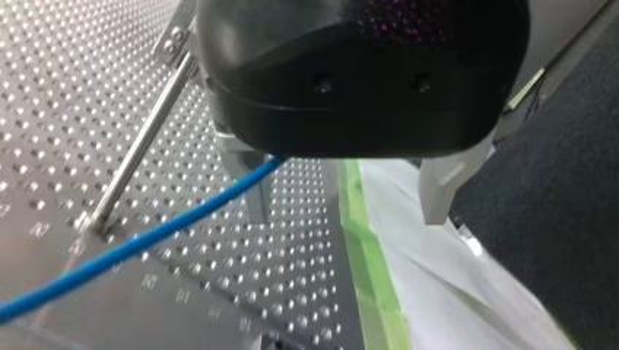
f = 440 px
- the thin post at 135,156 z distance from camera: 233 millimeters
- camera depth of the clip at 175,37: 206 millimeters
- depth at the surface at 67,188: 257 millimeters
